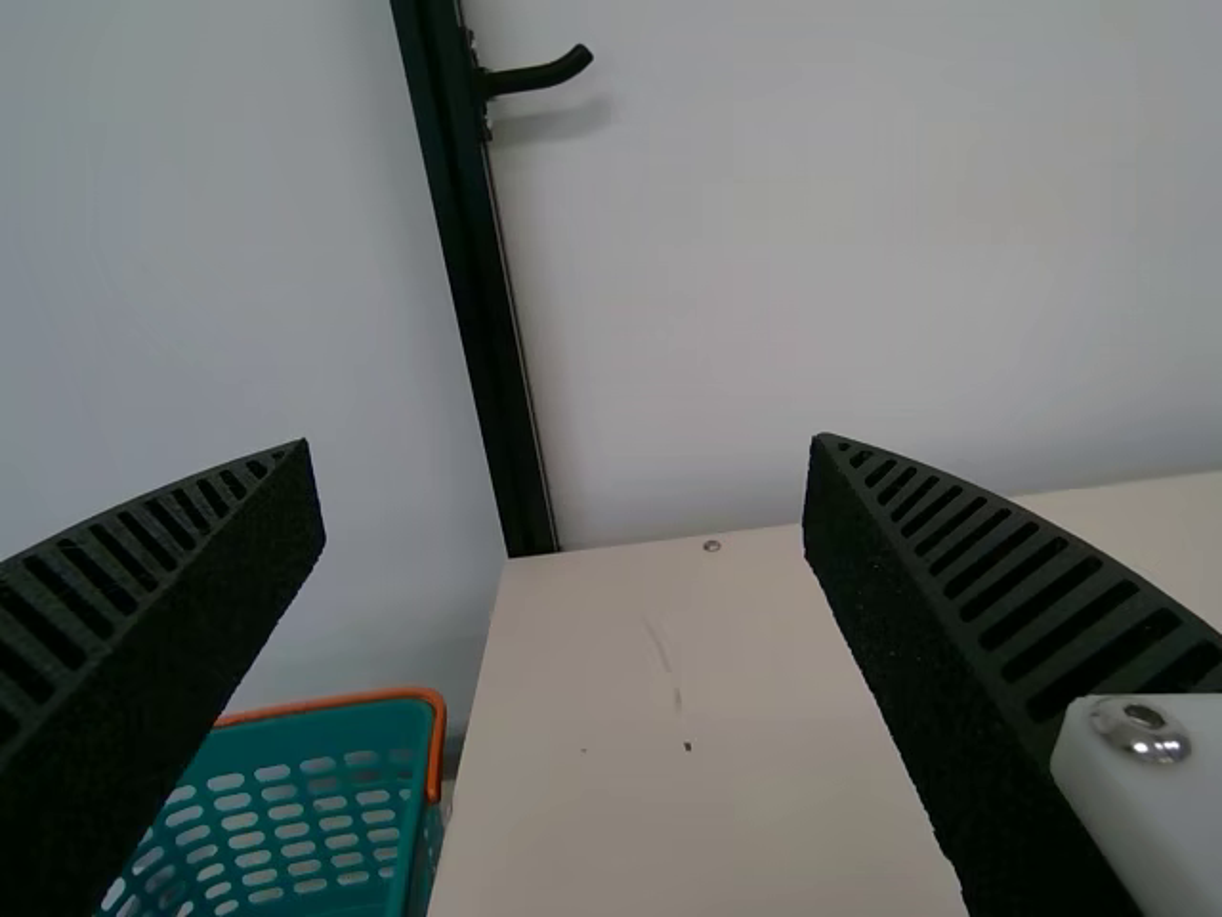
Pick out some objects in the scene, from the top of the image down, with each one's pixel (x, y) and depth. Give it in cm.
- black door handle: [491, 83], 50.2 cm
- teal plastic basket: [316, 809], 56.9 cm

